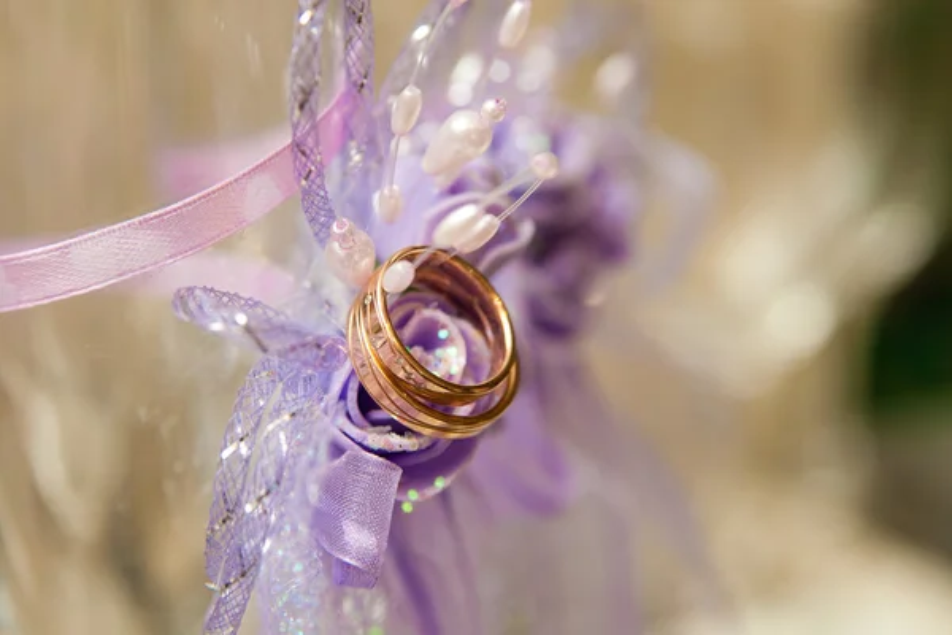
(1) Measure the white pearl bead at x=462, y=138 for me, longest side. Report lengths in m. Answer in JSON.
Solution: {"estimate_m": 0.014}
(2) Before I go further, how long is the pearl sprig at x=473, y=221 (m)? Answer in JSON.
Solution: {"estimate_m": 0.028}
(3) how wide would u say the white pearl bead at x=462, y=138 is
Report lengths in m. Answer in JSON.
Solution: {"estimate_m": 0.006}
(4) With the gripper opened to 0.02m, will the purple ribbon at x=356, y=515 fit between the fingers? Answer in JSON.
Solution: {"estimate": true}
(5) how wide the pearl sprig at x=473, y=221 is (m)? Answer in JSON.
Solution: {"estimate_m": 0.006}
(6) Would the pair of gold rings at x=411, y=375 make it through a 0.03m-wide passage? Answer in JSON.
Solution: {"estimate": true}
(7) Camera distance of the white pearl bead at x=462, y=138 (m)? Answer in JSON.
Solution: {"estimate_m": 0.176}
